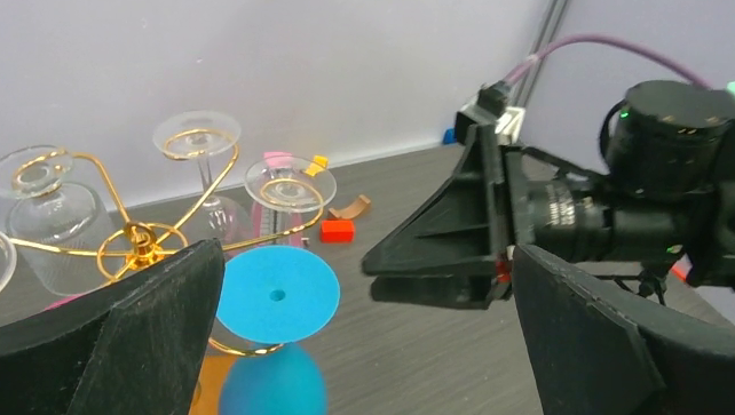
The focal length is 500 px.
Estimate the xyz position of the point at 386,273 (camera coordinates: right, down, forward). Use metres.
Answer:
(0.011, 0.040, 0.298)

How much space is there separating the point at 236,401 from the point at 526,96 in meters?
0.982

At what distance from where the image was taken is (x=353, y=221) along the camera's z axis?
0.848 meters

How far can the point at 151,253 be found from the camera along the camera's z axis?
0.330m

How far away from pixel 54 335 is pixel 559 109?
3.627ft

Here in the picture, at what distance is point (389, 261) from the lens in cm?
29.7

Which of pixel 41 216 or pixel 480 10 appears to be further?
pixel 480 10

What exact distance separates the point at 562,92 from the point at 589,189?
0.813m

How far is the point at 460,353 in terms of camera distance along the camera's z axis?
684 millimetres

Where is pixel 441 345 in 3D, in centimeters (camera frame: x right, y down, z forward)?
(10.3, 19.1, 69.0)

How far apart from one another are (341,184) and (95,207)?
54.9cm

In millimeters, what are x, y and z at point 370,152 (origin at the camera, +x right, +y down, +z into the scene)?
(6, -113, 1014)

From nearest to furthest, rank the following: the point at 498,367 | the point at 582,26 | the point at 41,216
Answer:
the point at 41,216 → the point at 498,367 → the point at 582,26

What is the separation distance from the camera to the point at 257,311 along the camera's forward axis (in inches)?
11.08

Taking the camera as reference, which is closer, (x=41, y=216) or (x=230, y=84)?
(x=41, y=216)

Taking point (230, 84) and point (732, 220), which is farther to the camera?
point (230, 84)

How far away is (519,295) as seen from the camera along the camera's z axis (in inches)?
5.61

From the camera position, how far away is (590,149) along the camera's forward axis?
1010 millimetres

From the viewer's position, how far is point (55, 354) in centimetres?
7.3

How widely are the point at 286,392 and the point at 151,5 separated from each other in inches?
21.36

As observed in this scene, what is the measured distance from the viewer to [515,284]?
0.477ft

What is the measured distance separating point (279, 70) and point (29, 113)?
350mm

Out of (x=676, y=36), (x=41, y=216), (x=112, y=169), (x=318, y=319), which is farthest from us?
(x=676, y=36)
